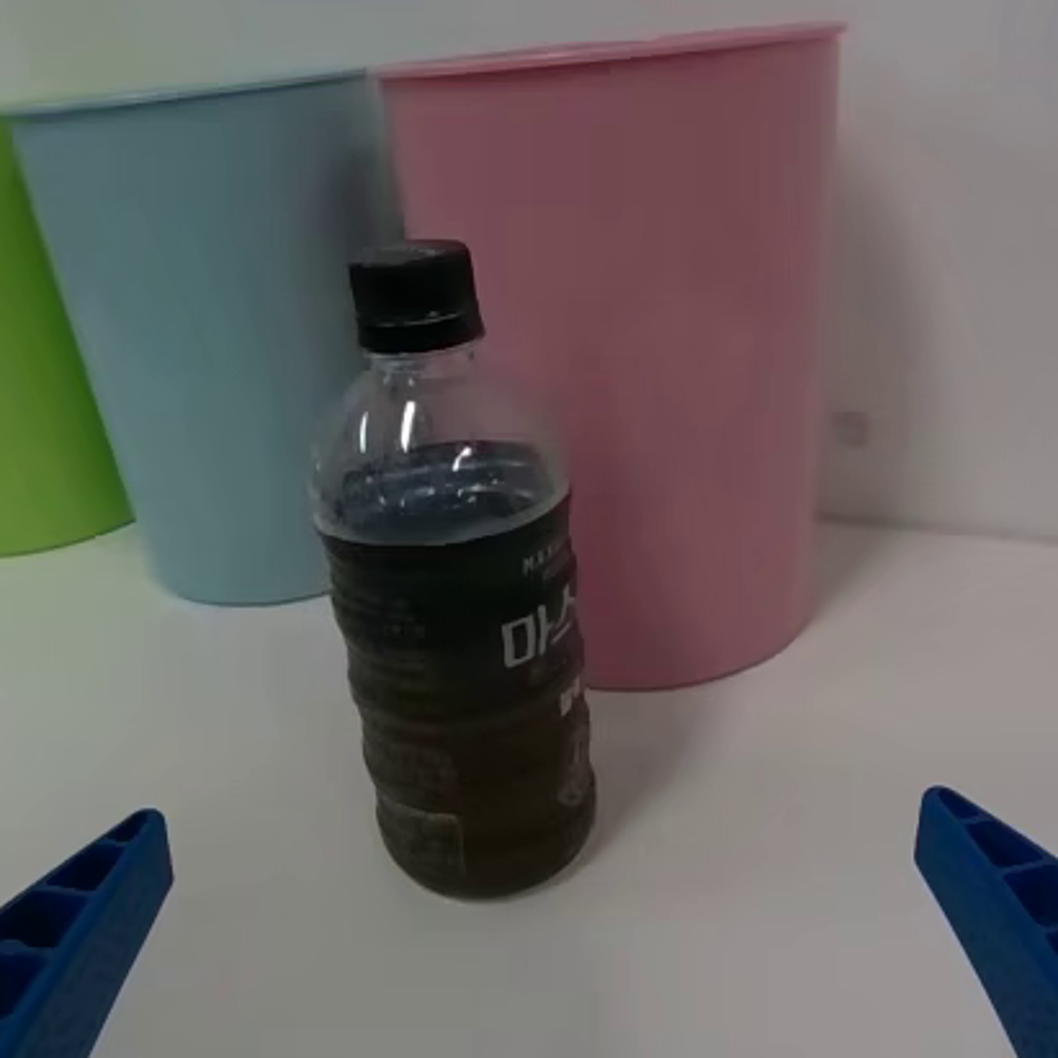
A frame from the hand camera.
Determine the length of the bottle.
Roughly 18.4 cm
How wide should I open the fingers to get around the bottle?
Roughly 6.6 cm
What's the distance from my viewpoint to the bottle?
Roughly 24.9 cm
